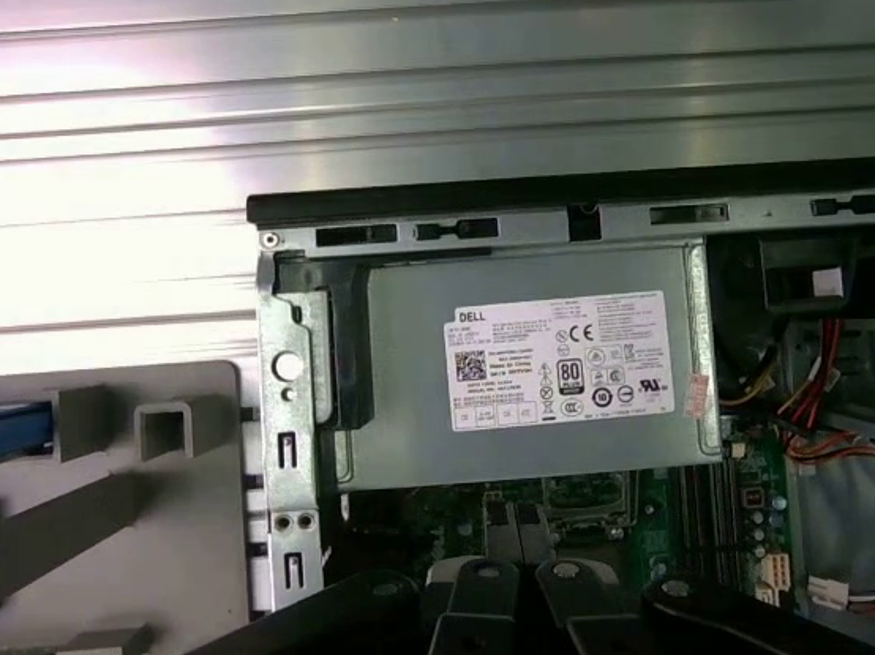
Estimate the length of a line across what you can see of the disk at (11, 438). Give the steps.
True size ≈ 2.6 cm
Endpoints: (8, 406), (13, 457)
Size in the image = √((13 − 8)² + (457 − 406)²) = 51 px
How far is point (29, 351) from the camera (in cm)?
36.9
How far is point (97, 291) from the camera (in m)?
0.37
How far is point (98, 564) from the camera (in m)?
0.36
